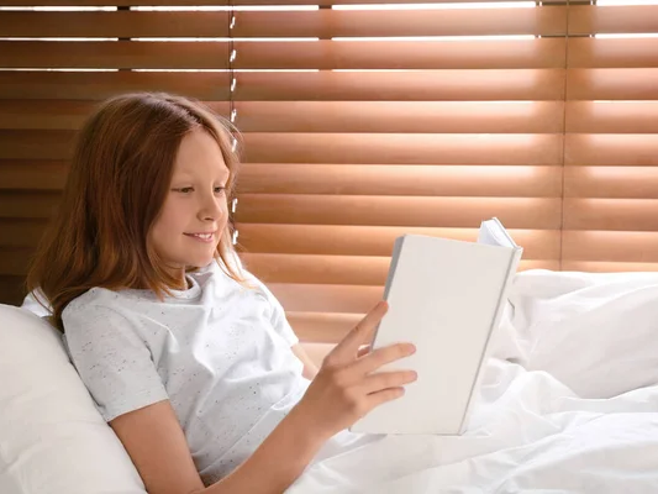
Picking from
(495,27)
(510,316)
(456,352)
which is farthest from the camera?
(495,27)

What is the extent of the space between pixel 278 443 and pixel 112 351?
1.04 ft

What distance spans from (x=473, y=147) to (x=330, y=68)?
17.9 inches

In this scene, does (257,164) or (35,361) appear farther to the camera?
(257,164)

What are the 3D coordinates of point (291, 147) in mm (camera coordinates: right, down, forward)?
(-105, -282, 2458)

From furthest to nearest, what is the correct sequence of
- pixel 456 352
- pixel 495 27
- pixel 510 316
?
pixel 495 27 > pixel 510 316 > pixel 456 352

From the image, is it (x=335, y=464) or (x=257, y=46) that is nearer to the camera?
(x=335, y=464)

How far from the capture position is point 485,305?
49.7 inches

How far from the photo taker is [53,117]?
2506 mm

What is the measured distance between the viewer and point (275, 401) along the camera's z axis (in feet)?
4.97

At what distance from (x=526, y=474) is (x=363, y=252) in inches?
50.2

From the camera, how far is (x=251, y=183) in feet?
8.12

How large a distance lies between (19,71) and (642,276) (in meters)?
1.82

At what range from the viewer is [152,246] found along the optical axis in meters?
1.51

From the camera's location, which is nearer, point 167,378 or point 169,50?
point 167,378

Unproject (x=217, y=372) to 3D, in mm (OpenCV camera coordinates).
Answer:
(-191, 215, 1485)

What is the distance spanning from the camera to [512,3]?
2.36m

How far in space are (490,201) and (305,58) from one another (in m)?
0.66

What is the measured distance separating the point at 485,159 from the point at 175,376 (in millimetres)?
1257

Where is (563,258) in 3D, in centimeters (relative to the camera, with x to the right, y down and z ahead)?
(65, 3, 240)

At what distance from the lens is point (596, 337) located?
1764mm

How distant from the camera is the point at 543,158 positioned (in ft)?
7.77

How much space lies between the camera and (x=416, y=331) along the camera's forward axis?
1.22 meters
